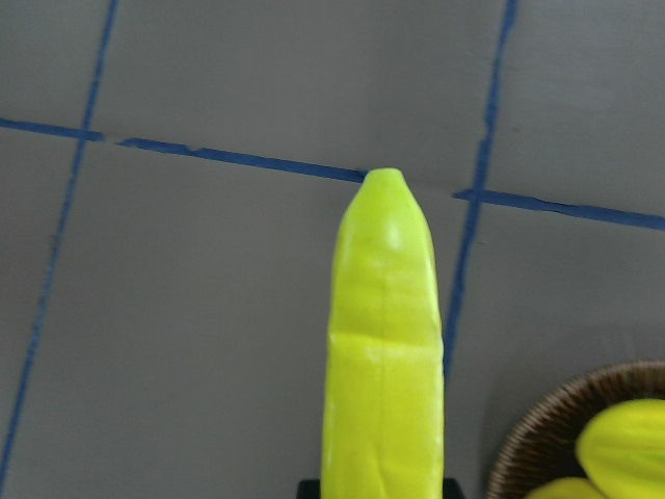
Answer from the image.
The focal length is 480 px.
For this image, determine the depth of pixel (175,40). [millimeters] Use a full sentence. The distance from the camera to pixel (175,40) is 500 mm.
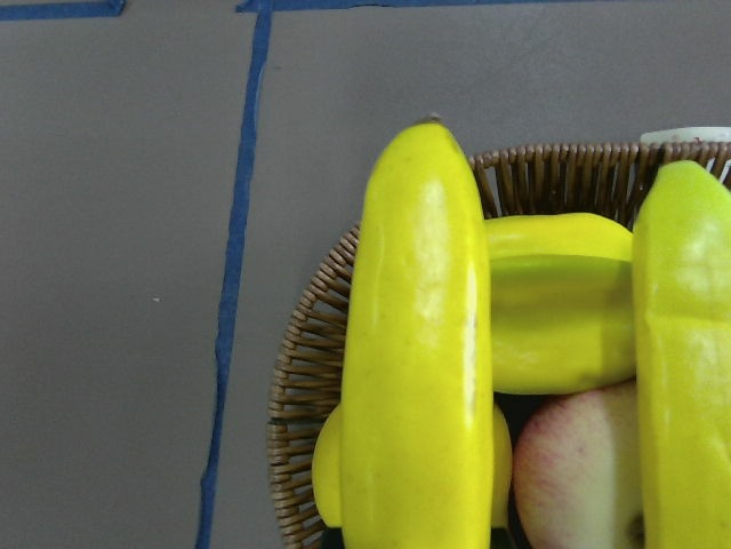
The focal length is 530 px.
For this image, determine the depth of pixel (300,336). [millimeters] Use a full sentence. The distance from the camera to pixel (300,336) is 229 mm.
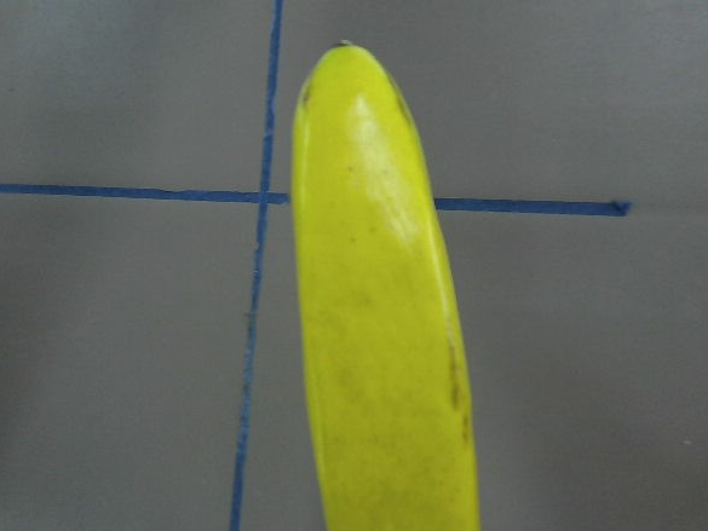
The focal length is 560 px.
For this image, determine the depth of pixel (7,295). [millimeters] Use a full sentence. The distance from the camera to pixel (7,295) is 607 mm.
